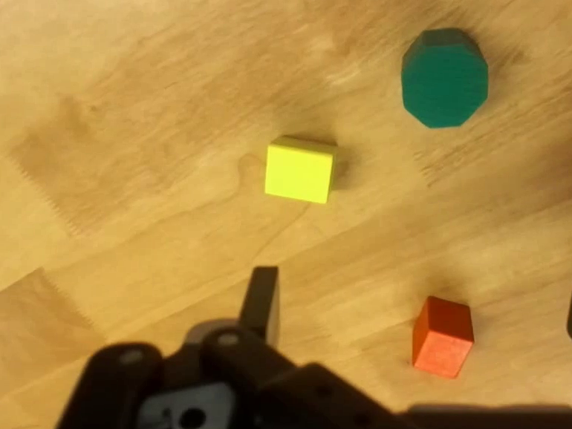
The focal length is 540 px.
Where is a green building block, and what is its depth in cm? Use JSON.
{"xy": [446, 64], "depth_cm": 23.7}
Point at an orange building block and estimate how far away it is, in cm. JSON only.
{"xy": [442, 339], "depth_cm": 31.8}
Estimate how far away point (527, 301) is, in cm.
33.5
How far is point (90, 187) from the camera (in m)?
0.35
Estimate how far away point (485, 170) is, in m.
0.30
